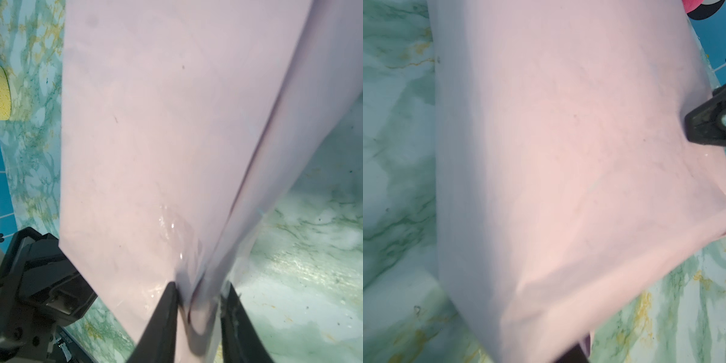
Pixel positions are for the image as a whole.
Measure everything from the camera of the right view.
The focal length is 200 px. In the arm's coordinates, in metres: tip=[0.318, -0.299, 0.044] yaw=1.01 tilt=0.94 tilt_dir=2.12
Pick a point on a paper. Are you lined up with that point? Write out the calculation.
Paper: at (554, 158)
Going straight down, the gripper lands at: (514, 277)
Gap right in the picture: about -0.026 m, ignoring height (the point only appears right of the landing spot because of the viewpoint)
Gap up in the picture: about 0.037 m
Picture right, in the arm's axes = (cos(yaw), sin(yaw)) = (cos(1.01), sin(1.01)) = (0.532, 0.847)
Picture up, in the arm's axes = (-sin(yaw), cos(yaw)) = (-0.847, 0.532)
Move = gap right * picture right + gap up * picture up = -0.026 * (0.532, 0.847) + 0.037 * (-0.847, 0.532) = (-0.045, -0.002) m
Target = tip + move = (0.318, -0.299) + (-0.045, -0.002) = (0.273, -0.301) m
Distance to move = sqrt((-0.045)^2 + (-0.002)^2) = 0.045 m
Lined up (within 0.02 m)? 0.045 >= 0.02, so no
